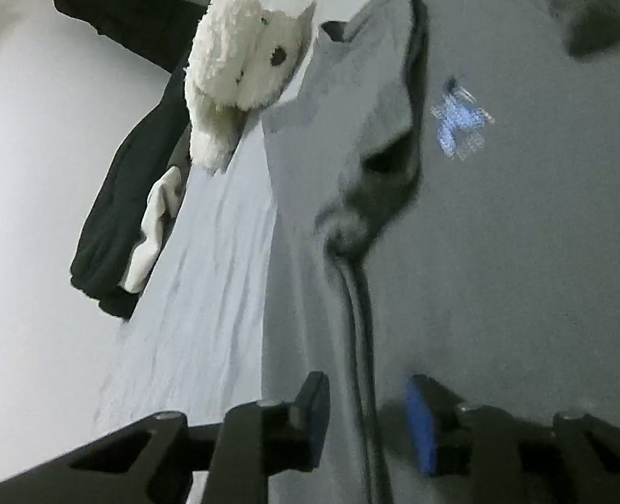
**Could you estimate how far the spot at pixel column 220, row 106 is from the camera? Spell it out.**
Fifty-four centimetres

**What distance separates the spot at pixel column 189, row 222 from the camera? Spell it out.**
Sixty-seven centimetres

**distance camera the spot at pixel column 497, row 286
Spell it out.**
Thirteen centimetres

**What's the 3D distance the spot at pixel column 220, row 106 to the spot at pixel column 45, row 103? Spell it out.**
One hundred eighty-five centimetres

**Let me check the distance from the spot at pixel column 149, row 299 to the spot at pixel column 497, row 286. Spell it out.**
Seventy-five centimetres

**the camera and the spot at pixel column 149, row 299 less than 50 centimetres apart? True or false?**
False

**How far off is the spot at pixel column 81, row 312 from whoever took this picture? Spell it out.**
One hundred sixty-four centimetres

